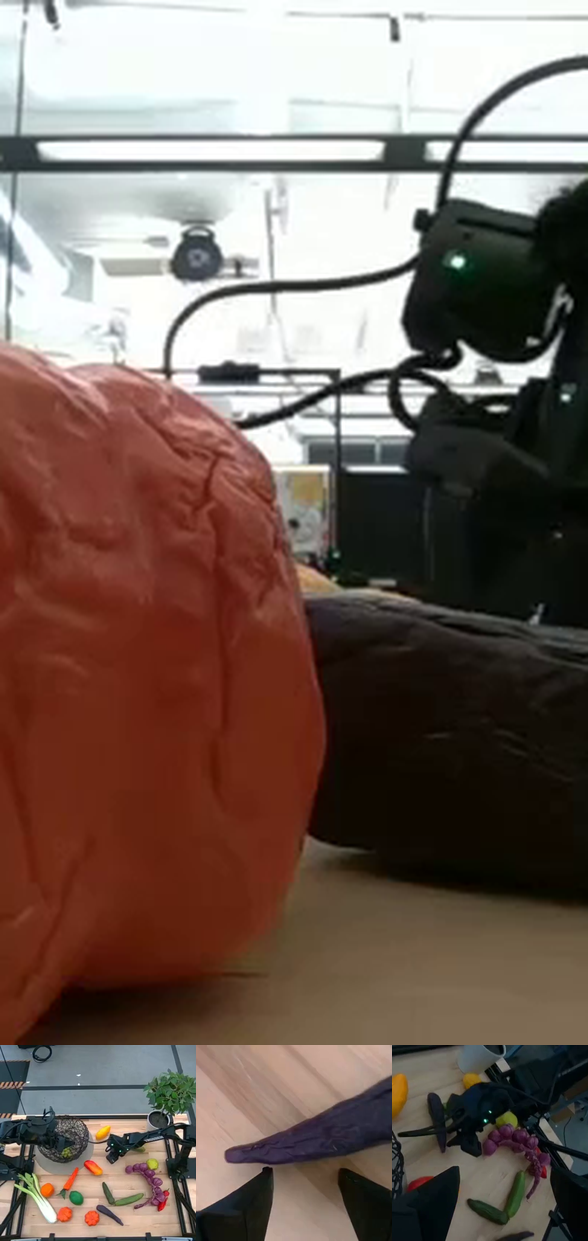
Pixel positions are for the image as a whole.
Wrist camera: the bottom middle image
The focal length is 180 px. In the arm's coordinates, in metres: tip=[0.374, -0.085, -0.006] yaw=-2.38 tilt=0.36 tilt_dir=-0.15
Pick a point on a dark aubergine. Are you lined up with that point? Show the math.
Dark aubergine: at (348, 1126)
Spot straight below the gripper: (309, 1174)
Gap right in the picture: about 0.021 m
Gap up in the picture: about 0.028 m
Picture right, in the arm's axes = (cos(yaw), sin(yaw)) = (cos(-2.38), sin(-2.38)) = (-0.724, -0.690)
Picture up, in the arm's axes = (-sin(yaw), cos(yaw)) = (0.690, -0.724)
Move = gap right * picture right + gap up * picture up = 0.021 * (-0.724, -0.690) + 0.028 * (0.690, -0.724) = (0.004, -0.035) m
New position = tip + move = (0.374, -0.085) + (0.004, -0.035) = (0.378, -0.120) m
Length of the move = sqrt(0.004^2 + (-0.035)^2) = 0.035 m
Lined up (within 0.02 m)? 0.035 >= 0.02, so no
